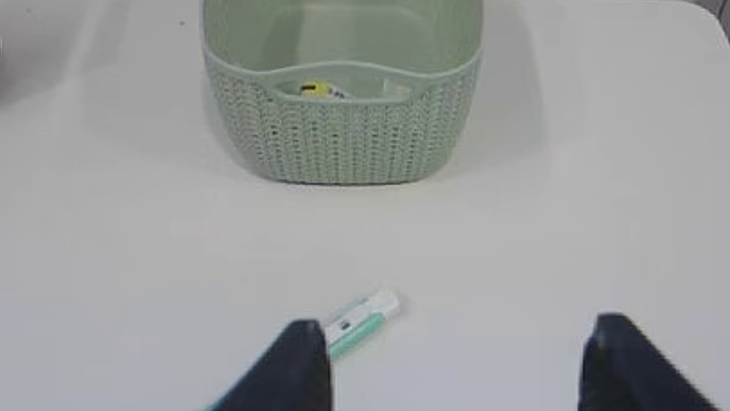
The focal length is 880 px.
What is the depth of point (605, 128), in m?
0.560
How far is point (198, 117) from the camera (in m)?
0.540
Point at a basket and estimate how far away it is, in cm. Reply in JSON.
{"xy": [341, 31], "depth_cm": 61.4}
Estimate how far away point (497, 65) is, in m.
0.600
